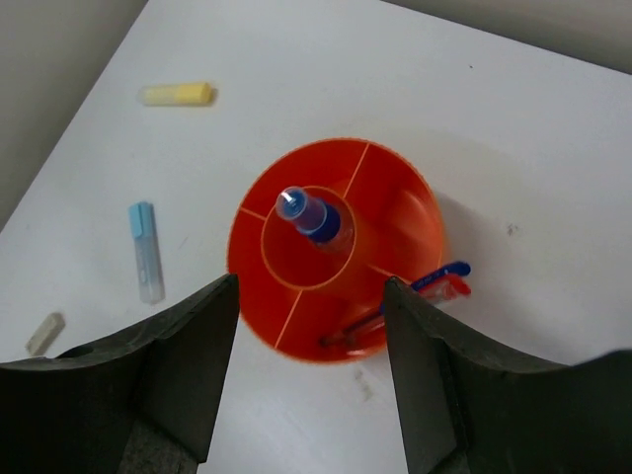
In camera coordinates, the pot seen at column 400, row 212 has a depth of 30 cm.
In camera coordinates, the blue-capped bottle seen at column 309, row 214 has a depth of 19 cm.
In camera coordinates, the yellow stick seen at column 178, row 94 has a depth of 45 cm.
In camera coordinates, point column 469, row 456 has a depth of 7 cm.
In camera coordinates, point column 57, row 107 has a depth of 58 cm.
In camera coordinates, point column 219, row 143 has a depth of 43 cm.
